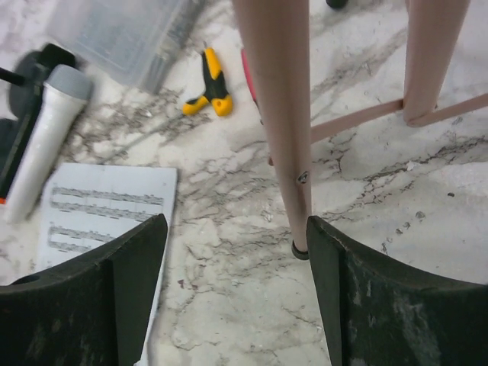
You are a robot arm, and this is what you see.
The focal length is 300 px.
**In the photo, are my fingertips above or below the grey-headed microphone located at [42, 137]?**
below

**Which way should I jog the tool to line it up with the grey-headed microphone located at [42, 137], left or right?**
left

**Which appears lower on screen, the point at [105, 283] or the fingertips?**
the point at [105, 283]

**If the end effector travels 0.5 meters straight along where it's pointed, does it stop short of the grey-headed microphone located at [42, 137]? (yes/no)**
no

